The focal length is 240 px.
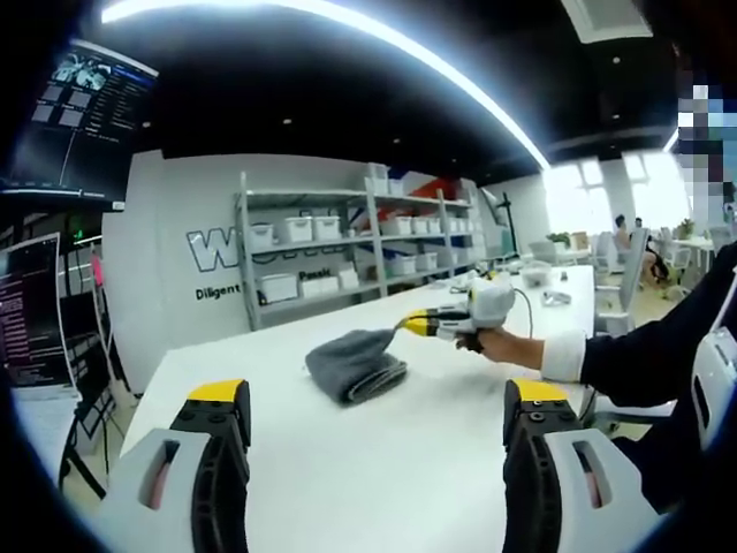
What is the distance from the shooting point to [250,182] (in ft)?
8.432

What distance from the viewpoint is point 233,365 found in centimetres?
62.3

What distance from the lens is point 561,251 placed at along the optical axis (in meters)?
2.599

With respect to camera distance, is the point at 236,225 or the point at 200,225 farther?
the point at 236,225

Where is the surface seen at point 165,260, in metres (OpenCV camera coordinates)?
(-2.203, -0.149, 1.888)

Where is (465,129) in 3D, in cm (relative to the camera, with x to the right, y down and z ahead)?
(142.4, -222.9, 307.0)

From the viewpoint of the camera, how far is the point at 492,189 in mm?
5444

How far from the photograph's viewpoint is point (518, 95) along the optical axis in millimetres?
2141

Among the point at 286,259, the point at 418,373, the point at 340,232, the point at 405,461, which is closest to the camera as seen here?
the point at 405,461

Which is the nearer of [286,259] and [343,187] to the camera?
[286,259]

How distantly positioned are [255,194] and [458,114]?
278.5 centimetres

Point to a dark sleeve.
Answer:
[656,350]

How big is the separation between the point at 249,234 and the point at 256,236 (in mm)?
75

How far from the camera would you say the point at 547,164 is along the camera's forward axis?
3957mm

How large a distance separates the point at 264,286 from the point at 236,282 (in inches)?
17.99

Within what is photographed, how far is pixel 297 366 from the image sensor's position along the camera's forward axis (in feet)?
1.970

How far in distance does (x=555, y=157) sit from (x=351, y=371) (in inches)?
240.01

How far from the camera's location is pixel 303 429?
13.08 inches
